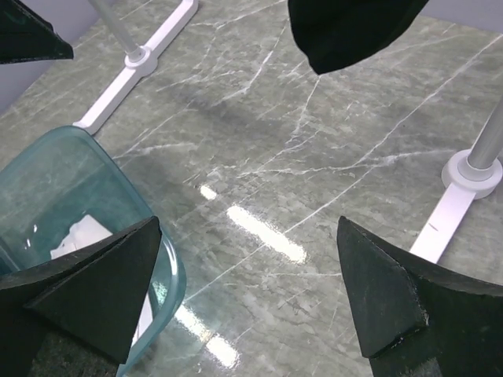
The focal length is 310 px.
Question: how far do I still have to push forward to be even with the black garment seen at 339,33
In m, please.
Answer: 0.214 m from the fingertips.

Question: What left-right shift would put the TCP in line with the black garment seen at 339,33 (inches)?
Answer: It's 3.2 in right.

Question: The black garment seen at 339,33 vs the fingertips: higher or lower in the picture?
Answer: In the picture, the black garment seen at 339,33 appears higher than the fingertips.

